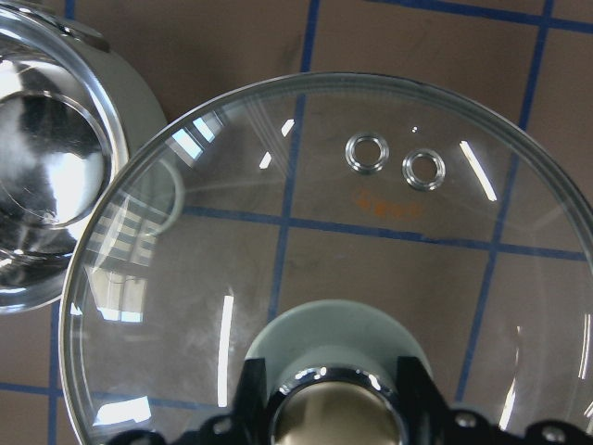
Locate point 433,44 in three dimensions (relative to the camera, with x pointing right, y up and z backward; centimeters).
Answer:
(13.2, 17.7, -43.2)

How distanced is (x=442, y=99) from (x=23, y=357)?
53.0 cm

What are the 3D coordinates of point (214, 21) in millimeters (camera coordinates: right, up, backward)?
(-88, 198, -428)

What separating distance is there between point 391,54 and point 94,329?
14.47 inches

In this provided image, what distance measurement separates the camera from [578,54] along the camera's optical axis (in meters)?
0.434

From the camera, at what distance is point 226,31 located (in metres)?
0.429

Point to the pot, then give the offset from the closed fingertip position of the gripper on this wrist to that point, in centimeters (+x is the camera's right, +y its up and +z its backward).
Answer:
(56,158), offset (-25.4, 12.1, -26.2)

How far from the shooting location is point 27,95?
406 millimetres

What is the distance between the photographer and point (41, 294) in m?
0.377

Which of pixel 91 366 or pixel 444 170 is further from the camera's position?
pixel 444 170

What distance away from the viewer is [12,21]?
0.303m

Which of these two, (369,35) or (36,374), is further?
(36,374)

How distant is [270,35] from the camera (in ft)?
1.411

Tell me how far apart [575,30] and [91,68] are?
0.452m

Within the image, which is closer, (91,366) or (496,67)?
(91,366)

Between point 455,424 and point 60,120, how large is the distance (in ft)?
1.427

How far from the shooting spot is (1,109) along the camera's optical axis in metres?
0.409

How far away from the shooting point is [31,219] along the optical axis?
0.429m
